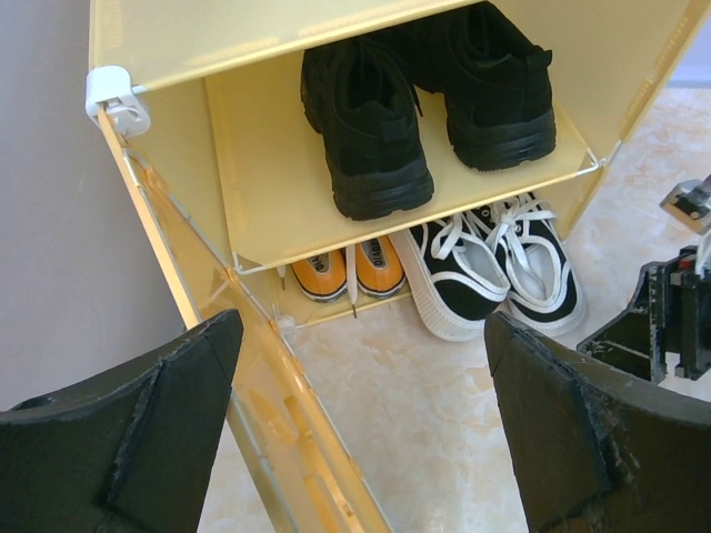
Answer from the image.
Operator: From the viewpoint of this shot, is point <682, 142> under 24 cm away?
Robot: No.
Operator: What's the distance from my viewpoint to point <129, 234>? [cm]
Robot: Approx. 46.8 cm.
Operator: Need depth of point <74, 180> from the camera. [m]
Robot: Approx. 0.391 m.
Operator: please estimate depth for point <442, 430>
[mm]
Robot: Approx. 457 mm.
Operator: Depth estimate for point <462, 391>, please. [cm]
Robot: Approx. 47.2 cm.
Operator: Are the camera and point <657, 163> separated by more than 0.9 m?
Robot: No.
